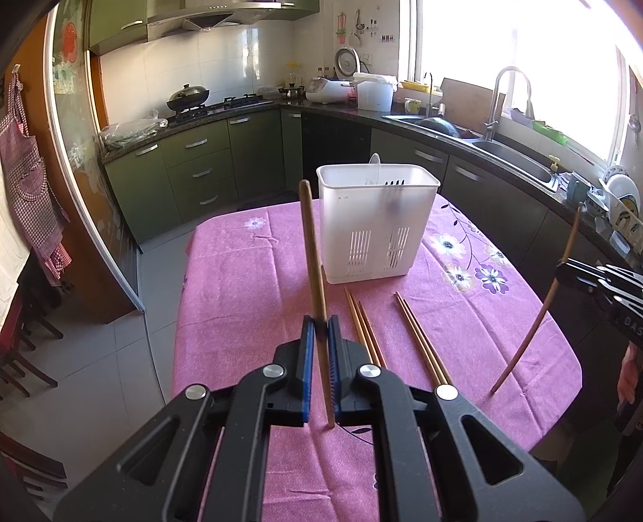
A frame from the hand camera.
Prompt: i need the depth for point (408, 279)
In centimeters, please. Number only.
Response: 36.3

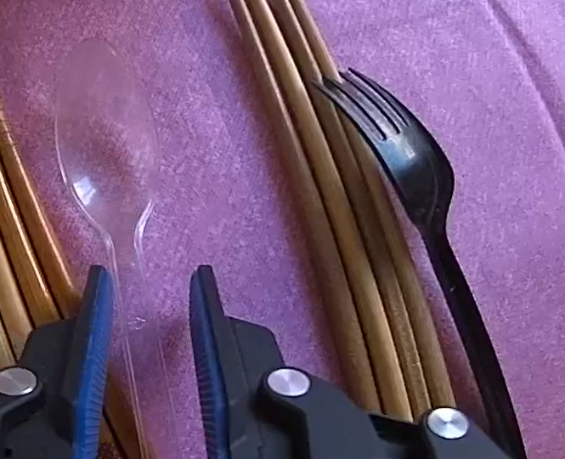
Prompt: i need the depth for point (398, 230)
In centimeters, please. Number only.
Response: 14.9

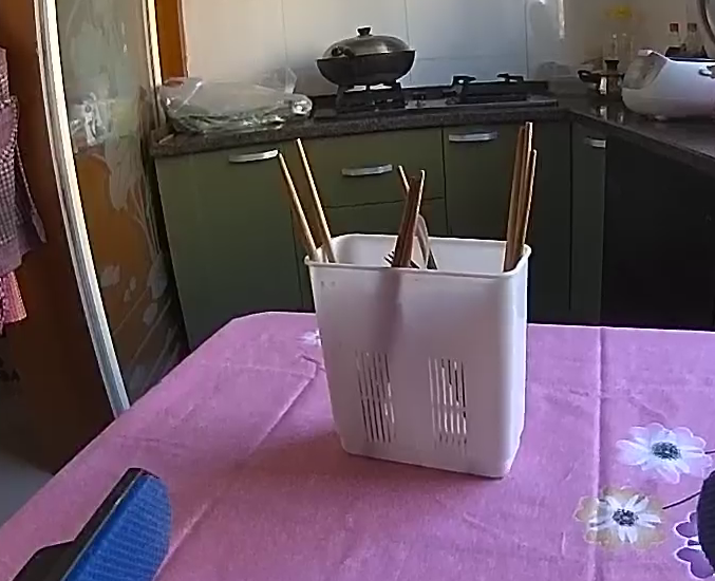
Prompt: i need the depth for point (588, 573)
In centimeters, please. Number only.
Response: 34.4

